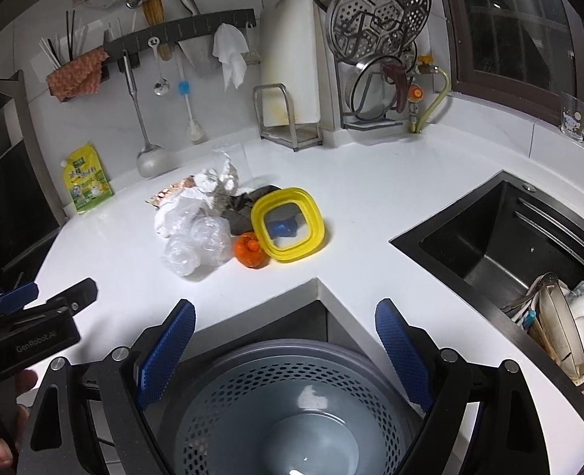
The vector from the spot at pixel (161, 348) to the bin @ (284, 430) has a length of seventeen inches.
In the depth comparison of the bin @ (284, 430) and the spot at pixel (444, 338), the closer one is the spot at pixel (444, 338).
In the comparison between the spot at pixel (137, 400) and the spot at pixel (190, 63), the closer to the camera is the spot at pixel (137, 400).
From the camera's viewpoint, the closer of the spot at pixel (260, 358) and the spot at pixel (161, 348) is the spot at pixel (161, 348).
